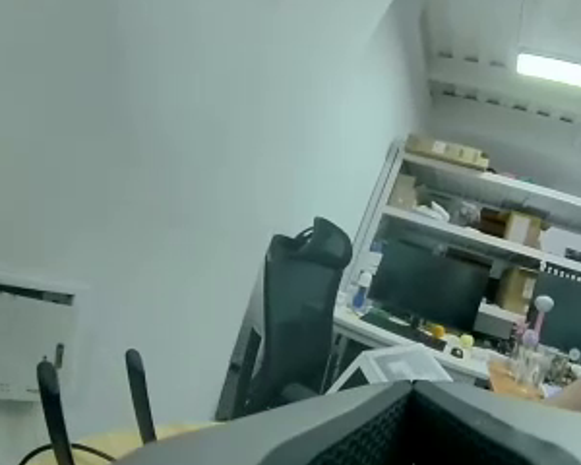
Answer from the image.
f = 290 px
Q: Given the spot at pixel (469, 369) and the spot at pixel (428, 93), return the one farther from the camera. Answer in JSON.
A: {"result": "spot at pixel (428, 93)"}
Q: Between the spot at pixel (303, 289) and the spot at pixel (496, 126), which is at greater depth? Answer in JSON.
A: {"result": "spot at pixel (496, 126)"}
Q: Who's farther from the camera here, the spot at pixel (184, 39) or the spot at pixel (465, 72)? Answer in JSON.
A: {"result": "spot at pixel (465, 72)"}
